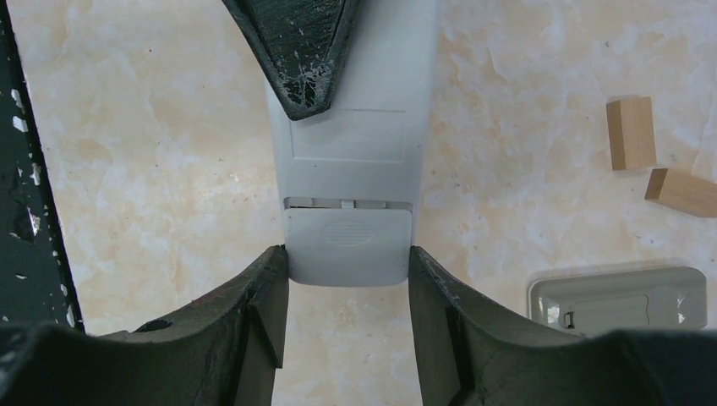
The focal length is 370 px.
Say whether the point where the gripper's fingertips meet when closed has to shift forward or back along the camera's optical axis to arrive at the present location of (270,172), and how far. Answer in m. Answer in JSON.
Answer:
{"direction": "forward", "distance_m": 0.097}

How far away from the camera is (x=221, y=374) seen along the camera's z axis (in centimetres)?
6.7

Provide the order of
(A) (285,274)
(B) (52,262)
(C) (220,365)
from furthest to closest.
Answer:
1. (B) (52,262)
2. (A) (285,274)
3. (C) (220,365)

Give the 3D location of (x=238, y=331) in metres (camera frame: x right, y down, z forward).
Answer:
(-0.026, 0.027, 0.078)

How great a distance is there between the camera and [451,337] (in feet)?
0.254

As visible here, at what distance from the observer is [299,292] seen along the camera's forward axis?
25.1 centimetres

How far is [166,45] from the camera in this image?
0.236 m

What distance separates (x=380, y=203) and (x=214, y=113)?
0.159 m

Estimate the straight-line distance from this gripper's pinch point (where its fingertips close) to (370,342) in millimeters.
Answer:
133

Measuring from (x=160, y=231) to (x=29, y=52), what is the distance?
13.7cm

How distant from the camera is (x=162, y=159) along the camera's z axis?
0.238m

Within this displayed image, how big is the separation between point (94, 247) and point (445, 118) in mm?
250

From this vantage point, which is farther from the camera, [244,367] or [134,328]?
[134,328]

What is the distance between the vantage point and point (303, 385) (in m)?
0.253

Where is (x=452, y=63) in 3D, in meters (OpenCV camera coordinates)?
(0.066, -0.100, 0.256)

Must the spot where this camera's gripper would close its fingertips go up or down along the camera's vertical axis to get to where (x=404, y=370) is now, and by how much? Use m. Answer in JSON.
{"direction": "down", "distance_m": 0.097}

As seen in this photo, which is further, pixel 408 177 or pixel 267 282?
pixel 408 177

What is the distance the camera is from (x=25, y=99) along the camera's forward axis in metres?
0.228

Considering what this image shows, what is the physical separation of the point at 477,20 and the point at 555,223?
157mm

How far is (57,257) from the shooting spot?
23.3 cm

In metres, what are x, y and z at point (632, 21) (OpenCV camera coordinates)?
(0.204, -0.137, 0.270)

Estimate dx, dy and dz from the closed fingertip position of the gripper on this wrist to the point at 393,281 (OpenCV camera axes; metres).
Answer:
(0.018, 0.011, 0.001)

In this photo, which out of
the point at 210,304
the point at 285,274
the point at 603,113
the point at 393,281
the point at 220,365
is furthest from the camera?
the point at 603,113

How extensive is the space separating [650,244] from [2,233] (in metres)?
0.451

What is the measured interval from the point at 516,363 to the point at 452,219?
218 millimetres

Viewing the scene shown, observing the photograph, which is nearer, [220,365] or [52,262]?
[220,365]

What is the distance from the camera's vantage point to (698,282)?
264 mm
